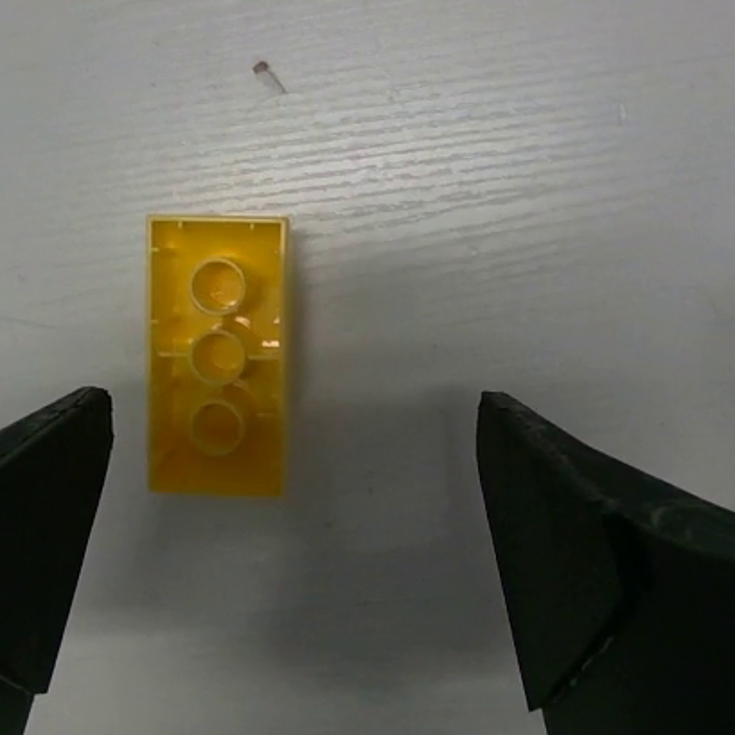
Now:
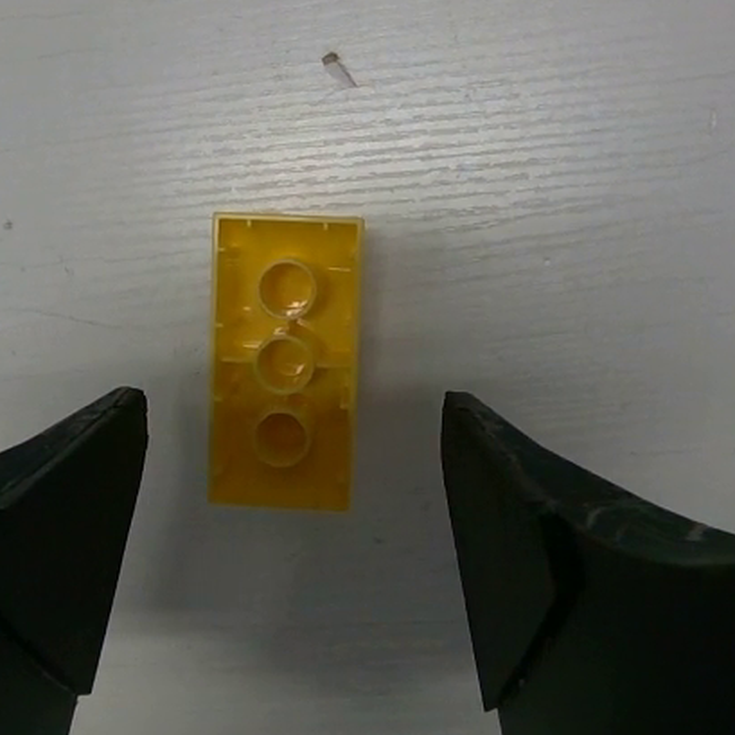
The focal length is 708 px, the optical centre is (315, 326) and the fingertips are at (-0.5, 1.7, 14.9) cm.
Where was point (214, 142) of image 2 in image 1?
[155, 150]
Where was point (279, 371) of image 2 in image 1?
[213, 364]
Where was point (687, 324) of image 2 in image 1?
[608, 306]
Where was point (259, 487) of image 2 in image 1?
[198, 476]
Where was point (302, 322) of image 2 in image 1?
[236, 317]
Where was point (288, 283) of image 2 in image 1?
[222, 280]
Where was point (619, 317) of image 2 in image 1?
[543, 301]
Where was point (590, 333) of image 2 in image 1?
[517, 318]
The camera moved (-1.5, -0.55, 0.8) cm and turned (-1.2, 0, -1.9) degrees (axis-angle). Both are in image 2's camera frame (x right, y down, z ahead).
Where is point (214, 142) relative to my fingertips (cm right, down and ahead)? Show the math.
Match in image 1: (155, 150)
Lens distortion: small
With the camera's turn undone = (155, 150) rotated by (1.2, 0, 1.9) degrees = (160, 129)
Shift in x = 160 - 214 = -54 px
Pixels from centre = 160 - 315 = -155 px
Depth = (focal length · move right - pixels from centre · move ahead) / shift = (708 · (-1.5) - (-155) · 0.8) / (-54) = (-1062 - (-124)) / (-54) = -938 / (-54) = 17.4 cm
Right of the camera = (x - centre x) · depth / focal length = (214 - 315) · 17.4 / 708 = -2.5 cm
Down from the camera = (y - centre y) · depth / focal length = (142 - 326) · 17.4 / 708 = -4.5 cm
Offset = (right, down, depth) - fingertips = (-2.5, -4.5, 17.4) - (-0.5, 1.7, 14.9) = (-2.0, -6.2, 2.5) cm
Is that point where the fingertips would close? no
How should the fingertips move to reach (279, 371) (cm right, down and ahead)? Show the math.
Match in image 1: (213, 364)
Lens distortion: small
With the camera's turn undone = (213, 364) rotated by (1.2, 0, 1.9) degrees = (212, 346)
Shift in x = 212 - 279 = -67 px
Pixels from centre = 212 - 315 = -103 px
Depth = (focal length · move right - pixels from centre · move ahead) / shift = (708 · (-1.5) - (-103) · 0.8) / (-67) = (-1062 - (-82.4)) / (-67) = -979.6 / (-67) = 14.6 cm
Right of the camera = (x - centre x) · depth / focal length = (279 - 315) · 14.6 / 708 = -0.7 cm
Down from the camera = (y - centre y) · depth / focal length = (371 - 326) · 14.6 / 708 = 0.9 cm
Offset = (right, down, depth) - fingertips = (-0.7, 0.9, 14.6) - (-0.5, 1.7, 14.9) = (-0.2, -0.8, -0.3) cm
Is that point where the fingertips would close? yes
